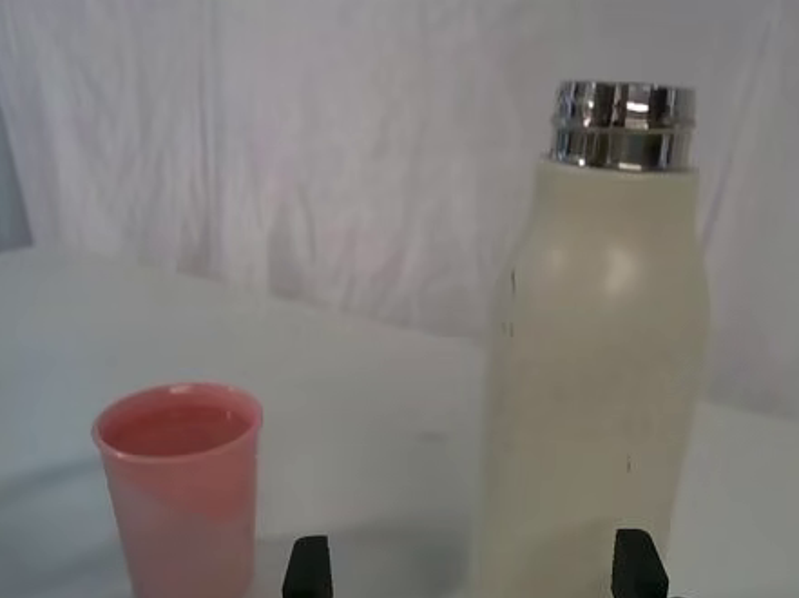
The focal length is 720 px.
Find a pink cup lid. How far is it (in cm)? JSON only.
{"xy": [182, 493], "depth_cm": 27.4}
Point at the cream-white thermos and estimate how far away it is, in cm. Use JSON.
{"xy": [591, 405], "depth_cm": 20.0}
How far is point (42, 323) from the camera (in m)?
0.62
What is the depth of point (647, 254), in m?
0.19
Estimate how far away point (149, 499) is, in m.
0.27
